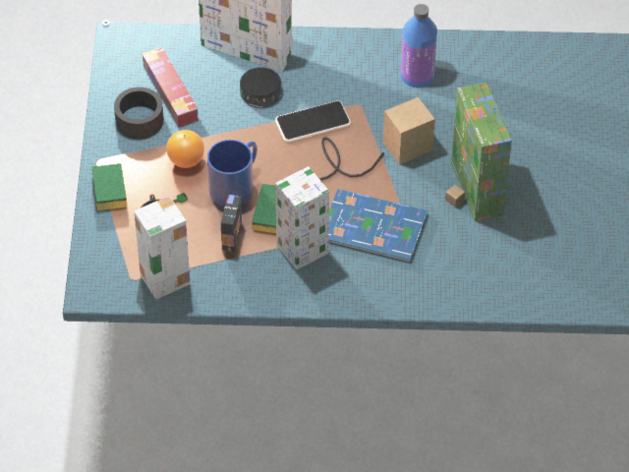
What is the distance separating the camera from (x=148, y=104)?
4.48m

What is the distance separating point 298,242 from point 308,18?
157.1cm

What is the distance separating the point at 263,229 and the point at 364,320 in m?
0.28

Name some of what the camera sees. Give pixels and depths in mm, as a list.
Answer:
- box (481, 150): 4146 mm

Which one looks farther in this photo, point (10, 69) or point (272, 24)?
point (10, 69)

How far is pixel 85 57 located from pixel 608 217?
1.74 metres

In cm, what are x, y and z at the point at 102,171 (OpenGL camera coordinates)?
(-41.7, 12.7, -434.8)

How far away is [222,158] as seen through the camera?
433.9 centimetres

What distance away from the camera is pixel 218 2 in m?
4.47

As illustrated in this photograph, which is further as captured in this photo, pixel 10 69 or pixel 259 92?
pixel 10 69

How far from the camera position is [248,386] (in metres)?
4.95

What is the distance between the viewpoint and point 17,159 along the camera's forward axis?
17.543ft

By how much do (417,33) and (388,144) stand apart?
0.23 meters

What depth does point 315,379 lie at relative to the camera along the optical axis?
495.9 centimetres

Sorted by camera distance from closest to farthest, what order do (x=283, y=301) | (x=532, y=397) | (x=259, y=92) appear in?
(x=283, y=301) < (x=259, y=92) < (x=532, y=397)

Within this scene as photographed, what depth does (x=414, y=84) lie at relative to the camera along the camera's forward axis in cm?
451.7

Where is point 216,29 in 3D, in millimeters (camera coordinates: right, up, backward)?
(-201, 424, -4532)

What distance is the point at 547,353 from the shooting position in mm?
5004
